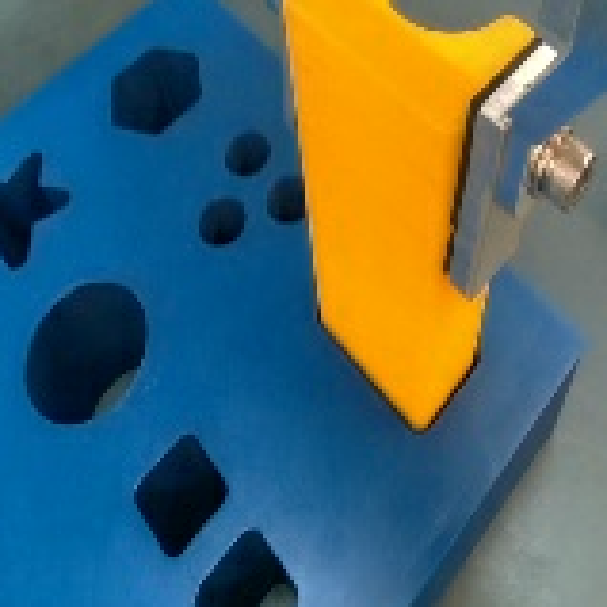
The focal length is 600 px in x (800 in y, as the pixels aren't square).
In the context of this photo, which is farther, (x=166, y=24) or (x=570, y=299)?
(x=166, y=24)

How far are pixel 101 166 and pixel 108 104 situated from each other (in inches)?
1.09

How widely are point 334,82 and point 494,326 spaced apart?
98 mm

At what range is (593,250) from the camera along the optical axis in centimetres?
25.9

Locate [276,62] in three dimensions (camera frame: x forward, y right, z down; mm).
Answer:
(265, -11, -80)

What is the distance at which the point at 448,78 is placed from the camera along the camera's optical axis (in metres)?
0.113

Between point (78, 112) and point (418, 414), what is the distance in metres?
0.182

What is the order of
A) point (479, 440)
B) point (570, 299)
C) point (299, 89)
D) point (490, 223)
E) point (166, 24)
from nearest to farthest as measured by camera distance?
point (490, 223)
point (299, 89)
point (479, 440)
point (570, 299)
point (166, 24)

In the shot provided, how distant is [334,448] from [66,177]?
5.66 inches

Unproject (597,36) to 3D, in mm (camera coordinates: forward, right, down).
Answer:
(87, 45, -31)

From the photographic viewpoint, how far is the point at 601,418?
0.228 metres

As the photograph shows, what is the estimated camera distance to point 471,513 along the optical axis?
0.174 meters

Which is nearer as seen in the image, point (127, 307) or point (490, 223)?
point (490, 223)

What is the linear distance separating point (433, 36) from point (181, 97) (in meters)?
0.201

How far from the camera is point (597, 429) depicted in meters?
0.226

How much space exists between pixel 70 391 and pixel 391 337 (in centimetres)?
14.1

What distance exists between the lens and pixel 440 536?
0.172 meters

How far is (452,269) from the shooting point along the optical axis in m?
0.131

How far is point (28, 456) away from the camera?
202mm

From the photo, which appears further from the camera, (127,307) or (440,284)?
(127,307)

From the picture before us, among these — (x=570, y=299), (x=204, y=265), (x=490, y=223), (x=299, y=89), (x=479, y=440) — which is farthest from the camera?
(x=570, y=299)

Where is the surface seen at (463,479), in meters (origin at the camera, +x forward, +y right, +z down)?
(0.178, 0.049, 0.040)

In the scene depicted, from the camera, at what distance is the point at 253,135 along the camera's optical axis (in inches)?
9.85
